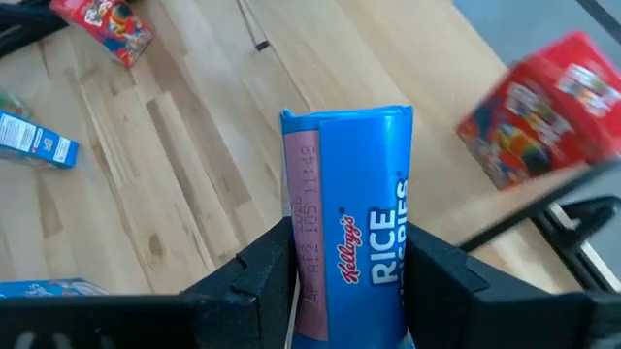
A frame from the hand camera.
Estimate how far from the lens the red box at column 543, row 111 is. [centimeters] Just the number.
19.7

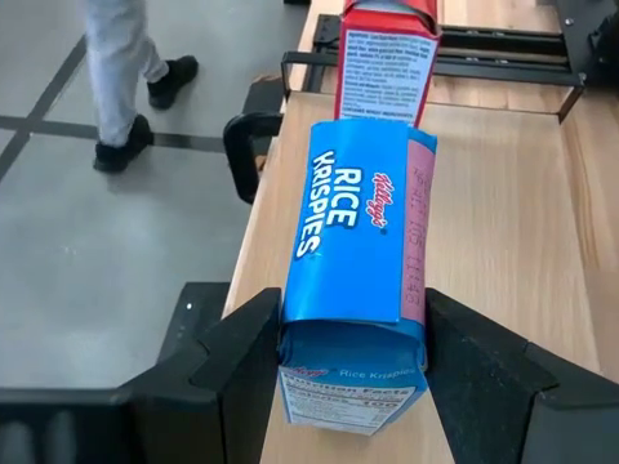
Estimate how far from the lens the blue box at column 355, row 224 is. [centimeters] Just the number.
10.1

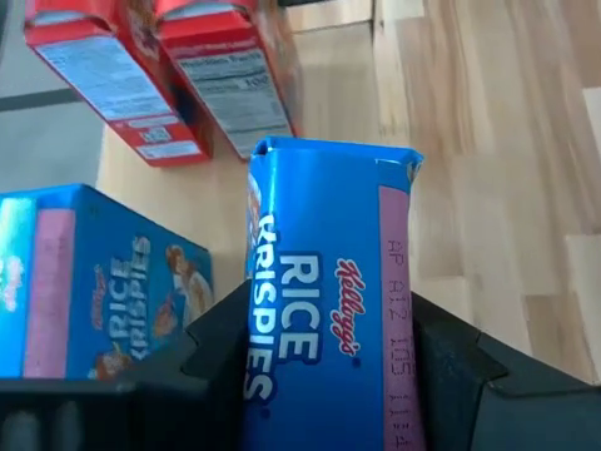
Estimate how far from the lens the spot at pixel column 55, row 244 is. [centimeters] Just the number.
12.7

